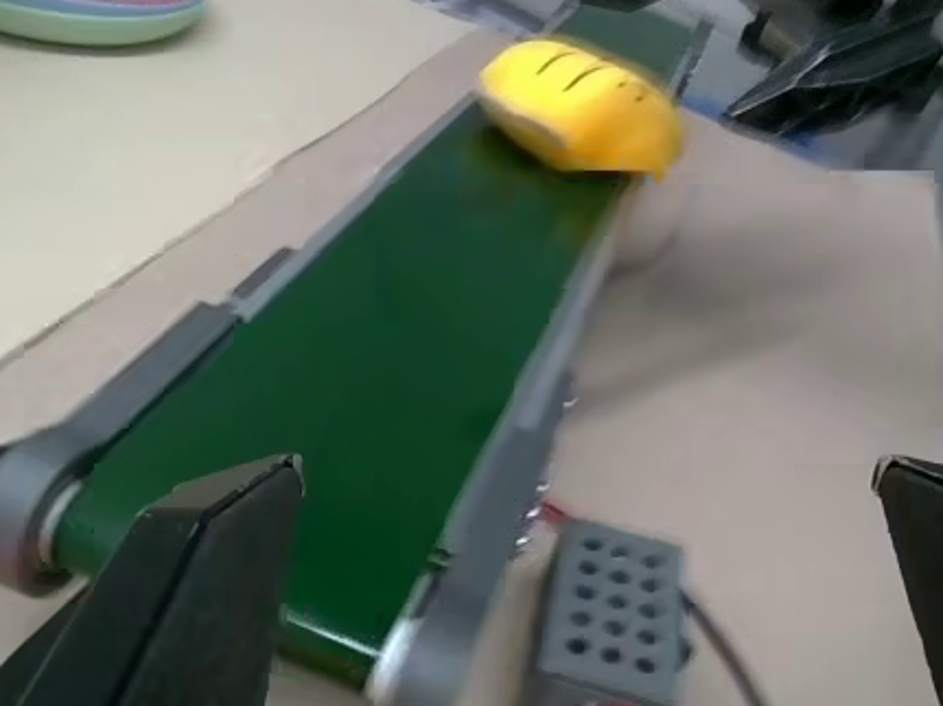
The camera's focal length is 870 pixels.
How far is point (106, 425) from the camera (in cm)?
19.7
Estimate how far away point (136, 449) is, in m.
0.20
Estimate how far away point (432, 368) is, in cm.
23.8
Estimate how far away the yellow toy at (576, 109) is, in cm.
34.1
